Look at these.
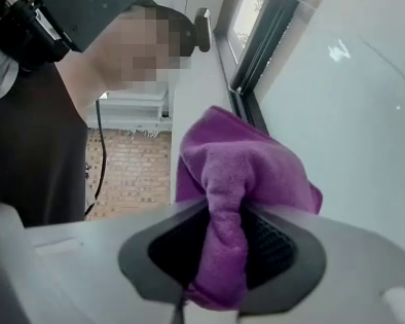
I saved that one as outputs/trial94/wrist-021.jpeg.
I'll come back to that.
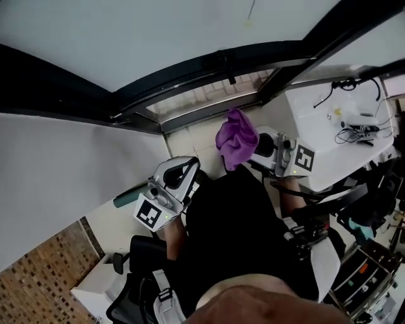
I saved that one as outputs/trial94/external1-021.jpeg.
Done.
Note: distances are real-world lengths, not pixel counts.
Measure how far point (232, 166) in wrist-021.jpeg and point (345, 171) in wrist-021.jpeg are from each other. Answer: 36.3 cm
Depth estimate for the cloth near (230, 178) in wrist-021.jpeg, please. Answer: 9.6 cm
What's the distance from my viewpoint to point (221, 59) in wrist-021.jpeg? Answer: 85.6 cm
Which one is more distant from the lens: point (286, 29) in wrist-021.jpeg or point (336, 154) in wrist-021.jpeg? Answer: point (286, 29) in wrist-021.jpeg
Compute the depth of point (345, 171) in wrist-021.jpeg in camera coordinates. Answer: 28.1 cm
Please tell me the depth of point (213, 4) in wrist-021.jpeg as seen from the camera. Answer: 82.3 cm
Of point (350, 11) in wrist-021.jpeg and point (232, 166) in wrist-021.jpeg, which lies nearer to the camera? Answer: point (232, 166) in wrist-021.jpeg
